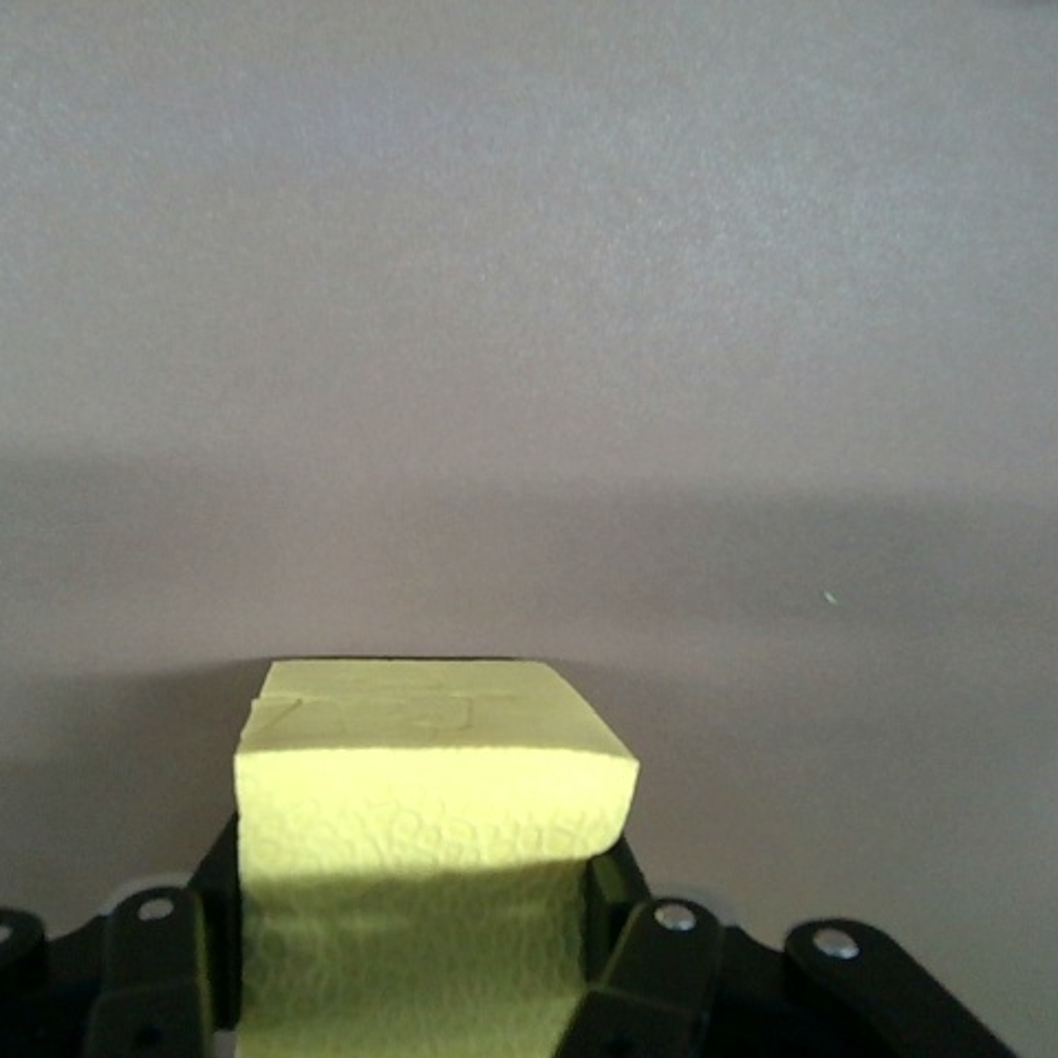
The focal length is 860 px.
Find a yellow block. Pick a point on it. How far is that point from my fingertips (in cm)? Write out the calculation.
Where the fingertips would meet: at (429, 861), depth: about 16.4 cm
Yellow block: at (428, 803), depth: about 12.5 cm
Ahead = object depth - fingertip depth = 12.5 - 16.4 = -3.9 cm
Right of the fingertips: about 0.2 cm
Down from the fingertips: about -2.3 cm
Total distance = sqrt(ahead^2 + right^2 + down^2) = sqrt((-3.9)^2 + 0.2^2 + (-2.3)^2) = 4.5 cm
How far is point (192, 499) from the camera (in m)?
0.177
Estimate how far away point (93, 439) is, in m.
0.172
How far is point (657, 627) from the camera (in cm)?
20.0
